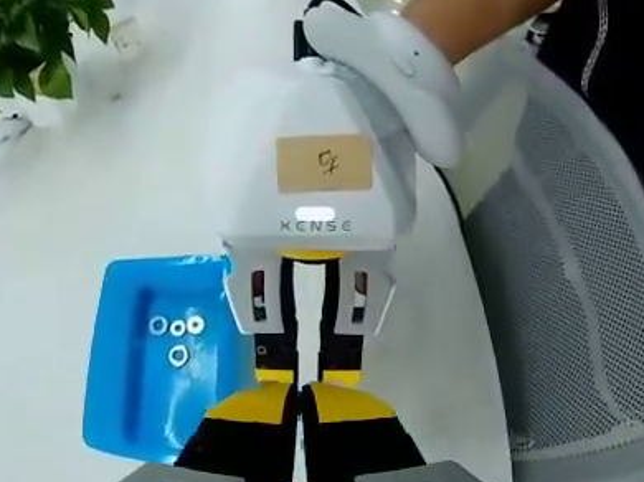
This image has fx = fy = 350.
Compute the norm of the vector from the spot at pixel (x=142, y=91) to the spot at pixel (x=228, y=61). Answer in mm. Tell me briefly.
Around 160 millimetres, point to point.

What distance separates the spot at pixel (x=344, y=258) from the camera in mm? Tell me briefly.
Somewhere near 165 millimetres.

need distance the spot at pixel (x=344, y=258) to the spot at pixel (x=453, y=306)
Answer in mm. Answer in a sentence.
It's about 183 millimetres.

